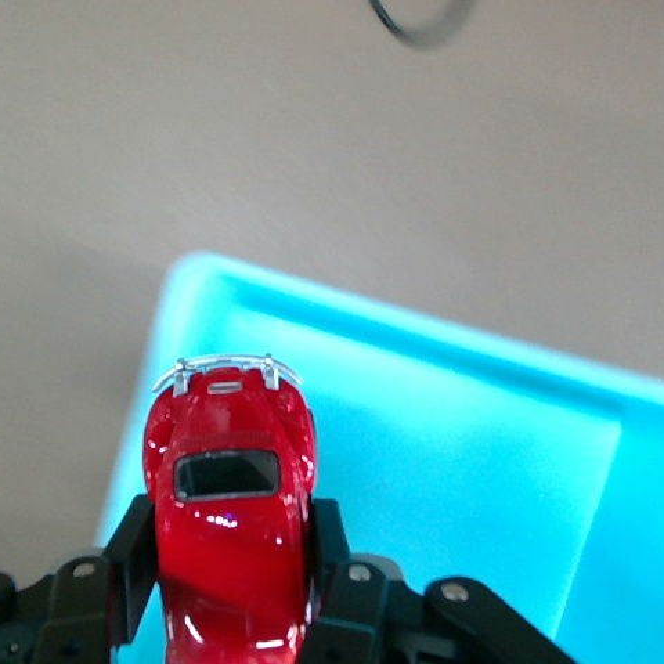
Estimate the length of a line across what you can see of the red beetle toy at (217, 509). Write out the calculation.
Real span ≈ 3.7 cm
Endpoints: (155, 509), (307, 509)
Span in the image = 307 − 155 = 152 px
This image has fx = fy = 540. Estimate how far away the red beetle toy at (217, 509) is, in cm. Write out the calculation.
Distance from the camera = focal length × real span ÷ span in the image = 540 × 3.7 ÷ 152 = 13.1 cm
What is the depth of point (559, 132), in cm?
28.5
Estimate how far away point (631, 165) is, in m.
0.28
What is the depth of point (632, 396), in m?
0.21
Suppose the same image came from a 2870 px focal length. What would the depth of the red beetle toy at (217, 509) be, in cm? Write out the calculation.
Distance from the camera = focal length × real span ÷ span in the image = 2870 × 3.7 ÷ 152 = 69.9 cm
